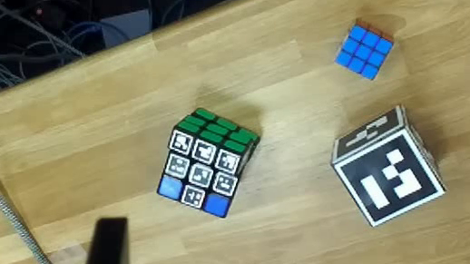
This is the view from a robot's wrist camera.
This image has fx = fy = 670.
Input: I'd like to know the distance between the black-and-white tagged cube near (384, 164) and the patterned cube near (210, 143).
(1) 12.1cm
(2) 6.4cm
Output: (1)
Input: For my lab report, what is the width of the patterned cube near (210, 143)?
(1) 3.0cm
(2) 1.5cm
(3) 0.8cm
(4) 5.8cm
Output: (4)
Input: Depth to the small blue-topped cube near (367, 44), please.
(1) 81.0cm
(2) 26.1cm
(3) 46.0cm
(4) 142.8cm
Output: (3)
